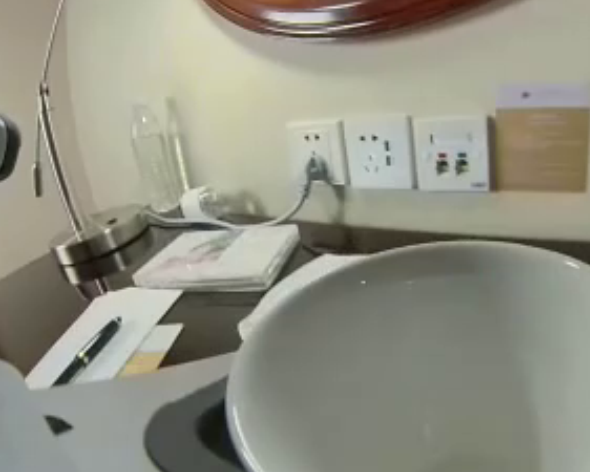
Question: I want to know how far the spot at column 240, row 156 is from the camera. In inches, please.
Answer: I'd estimate 21.8 inches.

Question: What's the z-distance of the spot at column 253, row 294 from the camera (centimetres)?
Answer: I'd say 34.0 centimetres.

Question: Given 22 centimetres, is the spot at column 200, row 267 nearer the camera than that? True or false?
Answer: False

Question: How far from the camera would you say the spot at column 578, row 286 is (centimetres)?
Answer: 6.7 centimetres from the camera.

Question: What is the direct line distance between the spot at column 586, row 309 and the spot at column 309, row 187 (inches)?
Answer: Just about 15.2 inches.

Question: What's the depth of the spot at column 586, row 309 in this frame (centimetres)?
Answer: The spot at column 586, row 309 sits about 6.4 centimetres away.

